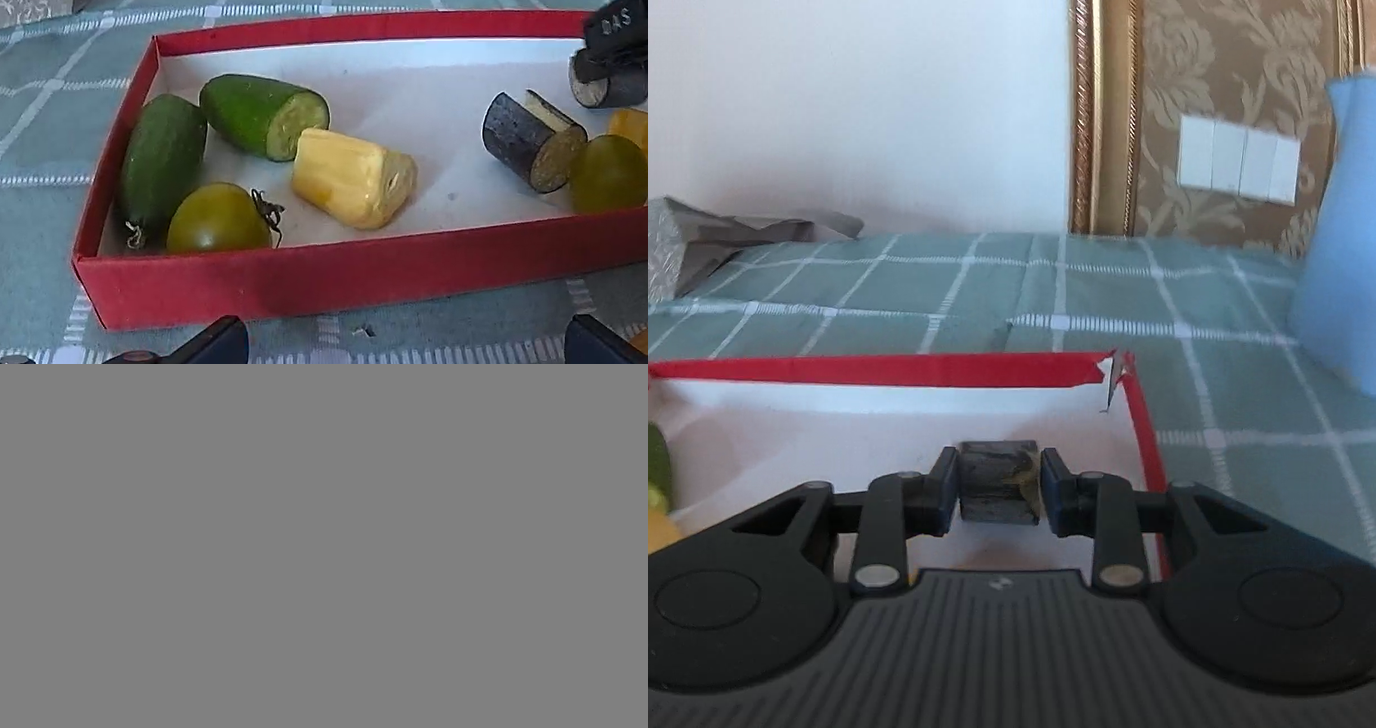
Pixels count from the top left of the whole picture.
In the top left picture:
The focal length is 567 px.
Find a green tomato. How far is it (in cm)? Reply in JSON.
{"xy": [218, 220], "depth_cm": 17.2}
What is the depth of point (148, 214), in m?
0.18
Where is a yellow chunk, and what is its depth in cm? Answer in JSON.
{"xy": [355, 178], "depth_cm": 20.4}
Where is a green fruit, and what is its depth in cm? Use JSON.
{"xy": [609, 173], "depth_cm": 21.2}
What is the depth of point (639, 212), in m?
0.18
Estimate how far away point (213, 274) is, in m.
0.16
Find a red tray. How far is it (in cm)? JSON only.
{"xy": [414, 267], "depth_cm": 17.5}
